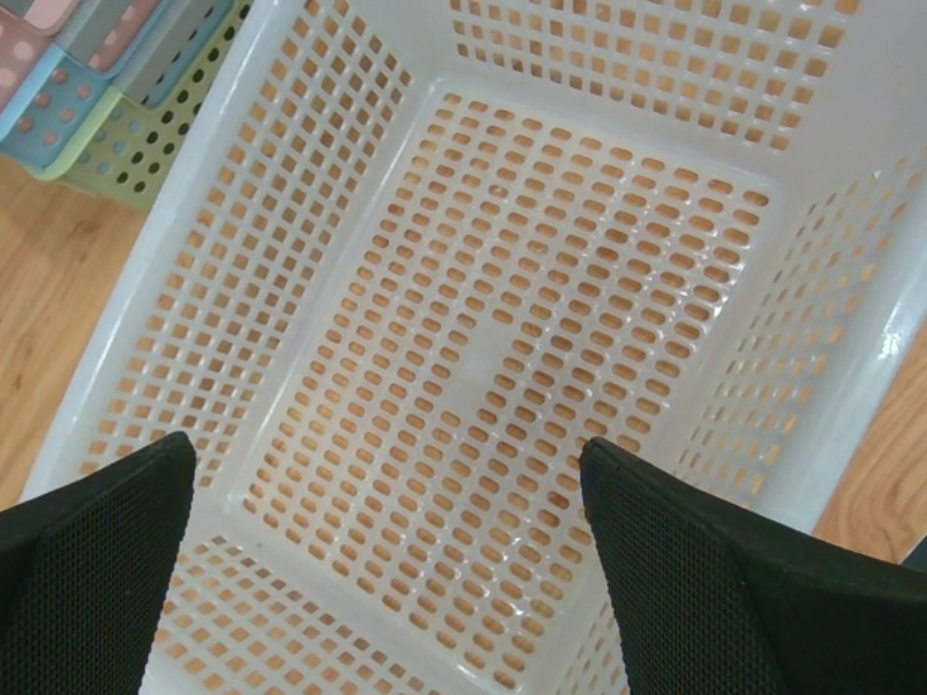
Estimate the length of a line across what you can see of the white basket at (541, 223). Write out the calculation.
Real size ≈ 29.3 cm
Edges: (84, 357), (900, 357)
Apparent size = 900 − 84 = 816 px
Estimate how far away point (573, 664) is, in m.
0.292
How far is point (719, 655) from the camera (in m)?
0.086
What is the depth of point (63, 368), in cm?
42.4
